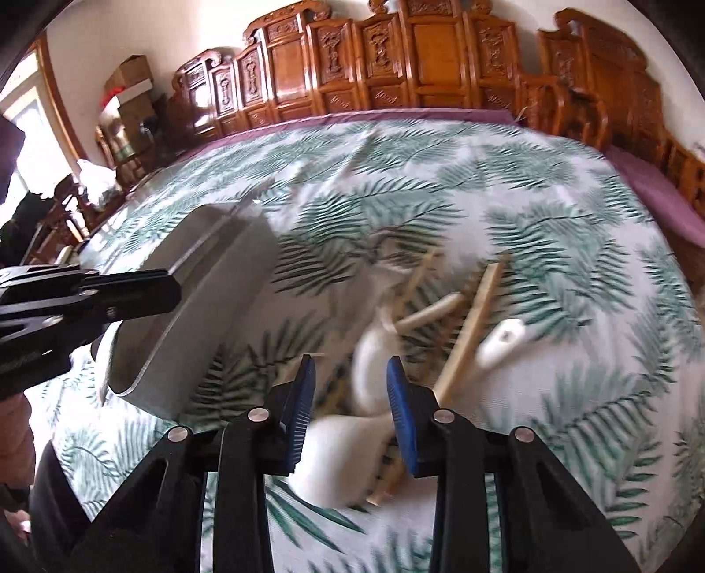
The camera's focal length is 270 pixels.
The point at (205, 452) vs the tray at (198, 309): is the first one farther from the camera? no
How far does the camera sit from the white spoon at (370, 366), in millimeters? about 152 millimeters
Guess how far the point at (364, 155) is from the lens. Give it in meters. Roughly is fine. about 0.37 meters
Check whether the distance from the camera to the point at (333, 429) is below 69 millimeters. no
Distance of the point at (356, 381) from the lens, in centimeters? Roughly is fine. about 15 centimeters
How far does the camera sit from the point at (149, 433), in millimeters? about 158 millimeters
